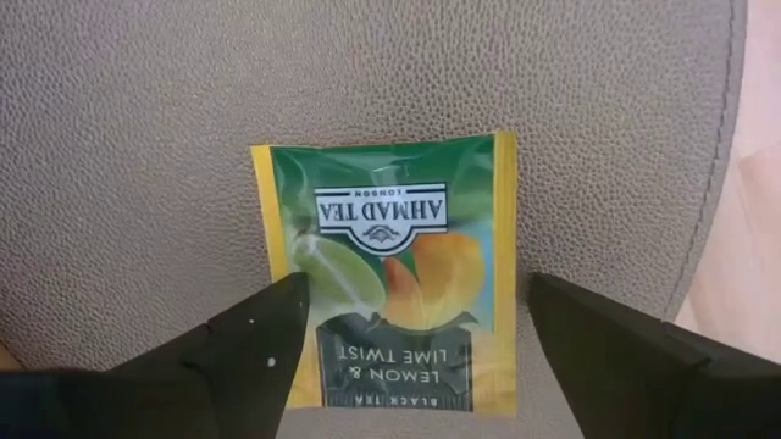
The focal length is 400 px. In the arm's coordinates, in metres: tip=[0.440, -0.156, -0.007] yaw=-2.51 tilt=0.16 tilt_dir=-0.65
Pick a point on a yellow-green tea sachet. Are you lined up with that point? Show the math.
Yellow-green tea sachet: at (388, 215)
Going straight down, the gripper lands at: (425, 288)
Gap right in the image: about -0.010 m
Gap up in the image: about 0.022 m
Image right, in the arm's axes = (cos(yaw), sin(yaw)) = (cos(-2.51), sin(-2.51)) = (-0.807, -0.590)
Image up, in the arm's axes = (-sin(yaw), cos(yaw)) = (0.590, -0.807)
Move = gap right * image right + gap up * image up = -0.010 * (-0.807, -0.590) + 0.022 * (0.590, -0.807) = (0.021, -0.012) m
Goal = tip + move = (0.440, -0.156) + (0.021, -0.012) = (0.461, -0.168) m
Distance to move = sqrt(0.021^2 + (-0.012)^2) = 0.024 m
Lined up (within 0.02 m)? 0.024 >= 0.02, so no
